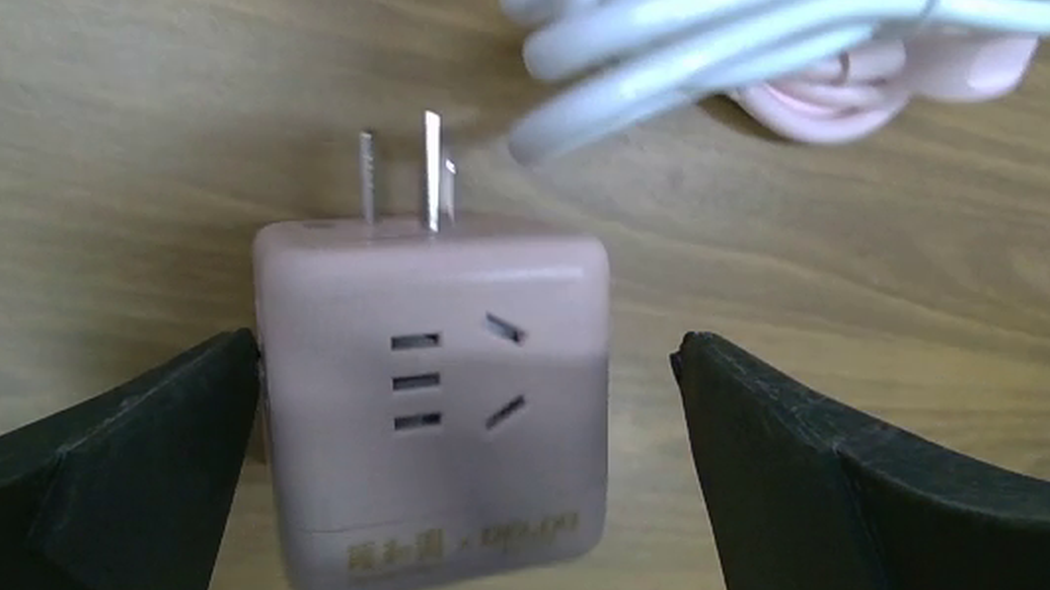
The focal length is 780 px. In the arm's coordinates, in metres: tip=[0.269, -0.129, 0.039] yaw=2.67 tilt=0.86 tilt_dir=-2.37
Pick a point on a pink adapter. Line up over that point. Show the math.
Pink adapter: at (435, 346)
Going straight down, the gripper lands at: (468, 347)
Gap right in the picture ≈ -0.015 m
Gap up in the picture ≈ 0.007 m
Picture right, in the arm's axes = (cos(yaw), sin(yaw)) = (cos(2.67), sin(2.67)) = (-0.891, 0.454)
Picture up, in the arm's axes = (-sin(yaw), cos(yaw)) = (-0.454, -0.891)
Move = gap right * picture right + gap up * picture up = -0.015 * (-0.891, 0.454) + 0.007 * (-0.454, -0.891) = (0.010, -0.013) m
Goal = tip + move = (0.269, -0.129) + (0.010, -0.013) = (0.279, -0.142) m
Length of the move = sqrt(0.010^2 + (-0.013)^2) = 0.016 m
Already lined up (within 0.02 m)? 0.016 < 0.02, so yes
